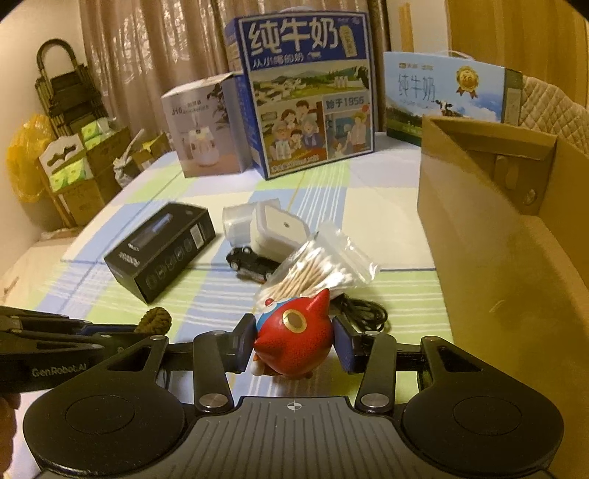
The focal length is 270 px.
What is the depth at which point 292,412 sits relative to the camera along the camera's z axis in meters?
0.054

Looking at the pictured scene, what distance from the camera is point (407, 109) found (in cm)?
47.2

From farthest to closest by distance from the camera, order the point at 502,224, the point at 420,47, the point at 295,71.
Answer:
the point at 420,47
the point at 295,71
the point at 502,224

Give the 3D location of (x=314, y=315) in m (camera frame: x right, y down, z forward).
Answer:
(0.010, 0.029, 0.129)

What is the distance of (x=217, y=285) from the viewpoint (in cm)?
28.1

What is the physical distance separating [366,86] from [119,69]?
1.723 meters

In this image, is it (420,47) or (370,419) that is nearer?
(370,419)

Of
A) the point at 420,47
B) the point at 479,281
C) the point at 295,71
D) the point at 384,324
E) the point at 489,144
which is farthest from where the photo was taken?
the point at 420,47

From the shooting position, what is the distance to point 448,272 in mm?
209

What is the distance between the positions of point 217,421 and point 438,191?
25.0cm

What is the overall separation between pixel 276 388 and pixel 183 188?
0.416m

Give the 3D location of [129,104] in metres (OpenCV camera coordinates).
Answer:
(-1.064, -0.975, 1.351)

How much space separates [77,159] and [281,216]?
1.338 metres

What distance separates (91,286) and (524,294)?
1.434 ft

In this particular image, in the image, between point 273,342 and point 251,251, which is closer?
point 273,342

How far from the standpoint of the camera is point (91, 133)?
1042mm

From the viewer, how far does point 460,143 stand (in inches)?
9.94

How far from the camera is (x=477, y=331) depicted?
0.467 feet

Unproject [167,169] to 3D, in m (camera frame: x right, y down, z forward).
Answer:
(-0.296, -0.201, 0.578)

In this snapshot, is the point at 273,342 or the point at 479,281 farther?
the point at 479,281

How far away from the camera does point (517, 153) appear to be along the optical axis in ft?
0.771

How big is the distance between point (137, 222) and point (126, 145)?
1026 mm

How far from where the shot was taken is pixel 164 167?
597 millimetres
